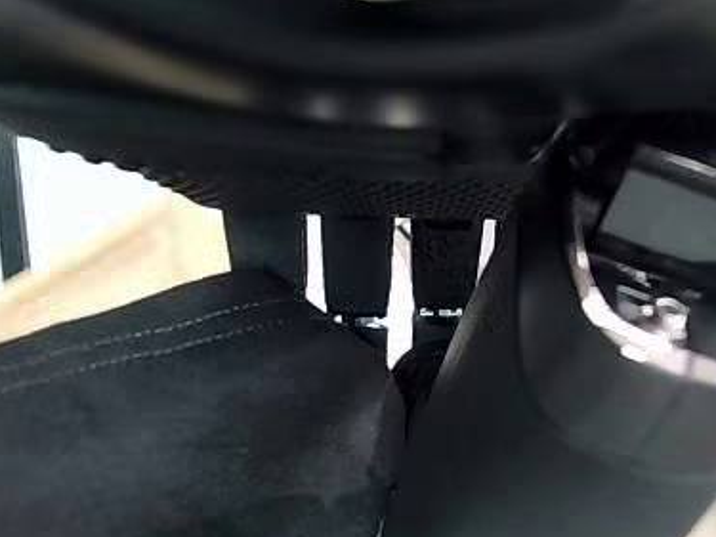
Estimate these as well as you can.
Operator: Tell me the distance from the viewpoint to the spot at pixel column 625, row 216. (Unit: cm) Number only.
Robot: 5.9
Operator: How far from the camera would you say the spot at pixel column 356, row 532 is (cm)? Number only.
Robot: 9.0
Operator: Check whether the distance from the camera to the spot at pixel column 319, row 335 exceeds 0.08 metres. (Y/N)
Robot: Y.
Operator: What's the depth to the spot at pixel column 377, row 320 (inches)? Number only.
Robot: 5.4
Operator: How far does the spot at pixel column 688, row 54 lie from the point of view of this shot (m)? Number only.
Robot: 0.048
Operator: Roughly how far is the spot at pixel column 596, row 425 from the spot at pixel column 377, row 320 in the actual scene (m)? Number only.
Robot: 0.082
